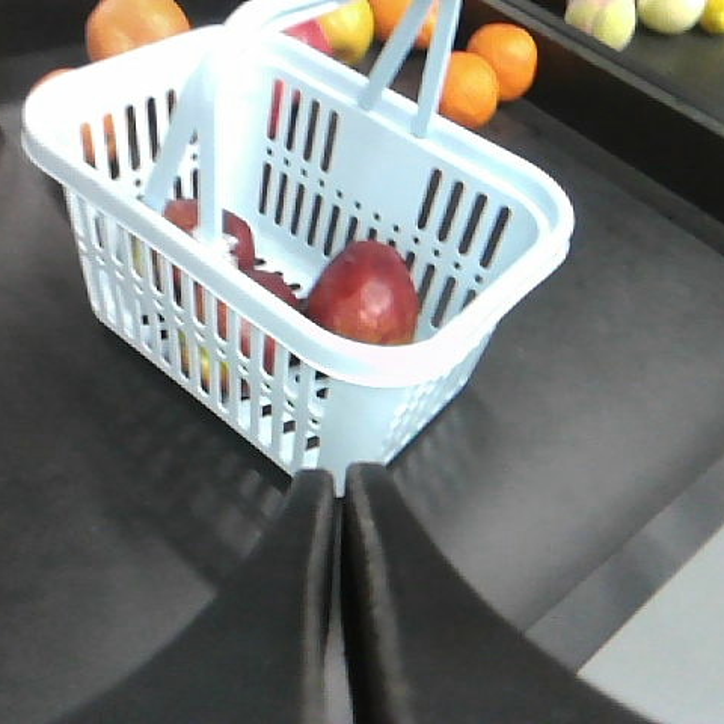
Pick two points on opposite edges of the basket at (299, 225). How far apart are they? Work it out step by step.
Actual size ≈ 25.0 cm
Endpoints: (113, 330), (470, 131)
Size in the image = √((470 − 113)² + (330 − 131)²) = 409 px
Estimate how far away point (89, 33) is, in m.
0.66
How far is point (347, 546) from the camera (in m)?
0.10
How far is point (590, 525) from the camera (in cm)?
44.4
